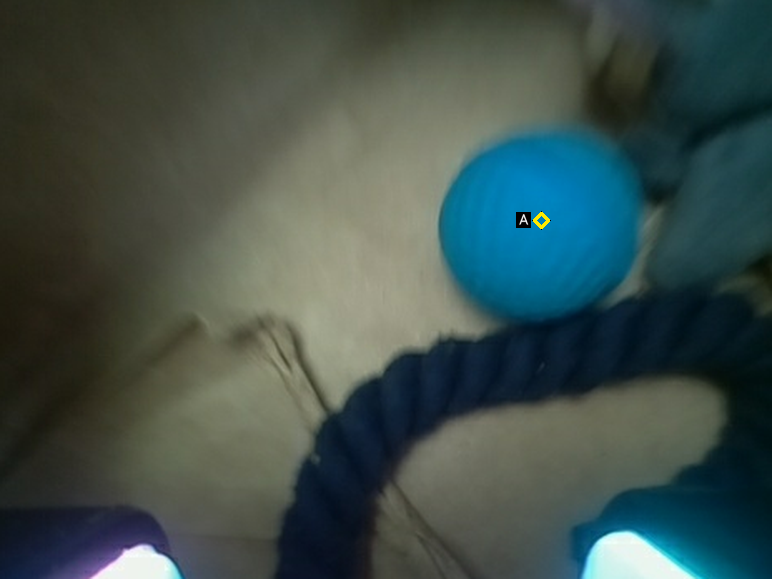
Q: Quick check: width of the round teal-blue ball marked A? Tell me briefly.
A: Roughly 4.0cm.
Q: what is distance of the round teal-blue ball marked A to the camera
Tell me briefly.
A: Around 10.3cm.
